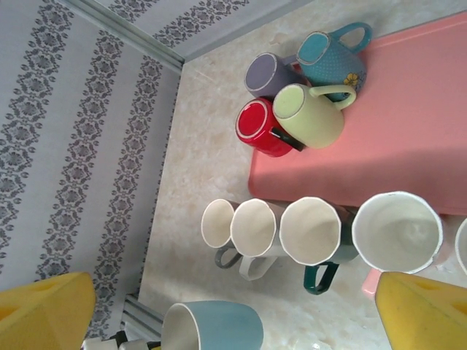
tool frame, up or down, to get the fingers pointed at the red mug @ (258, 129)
The gripper should go down.
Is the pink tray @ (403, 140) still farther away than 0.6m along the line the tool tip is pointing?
nope
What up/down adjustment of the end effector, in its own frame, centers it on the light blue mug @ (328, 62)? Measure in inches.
It's 1.7in up.
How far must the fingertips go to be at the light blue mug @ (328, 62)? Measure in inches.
About 15.8in.
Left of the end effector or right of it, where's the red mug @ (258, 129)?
From what I can see, right.
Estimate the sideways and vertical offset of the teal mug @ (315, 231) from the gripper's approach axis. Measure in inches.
The gripper should go 4.4in right and 6.4in down.
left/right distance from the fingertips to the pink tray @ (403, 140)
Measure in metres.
Around 0.239m right.
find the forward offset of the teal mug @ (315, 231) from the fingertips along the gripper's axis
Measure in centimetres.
25.0cm ahead.
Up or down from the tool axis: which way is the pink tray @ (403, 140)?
Move down.
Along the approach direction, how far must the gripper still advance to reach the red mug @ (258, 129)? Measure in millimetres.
398mm.
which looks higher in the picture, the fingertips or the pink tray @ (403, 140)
The pink tray @ (403, 140) is higher in the picture.
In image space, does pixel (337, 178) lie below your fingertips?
Nope.
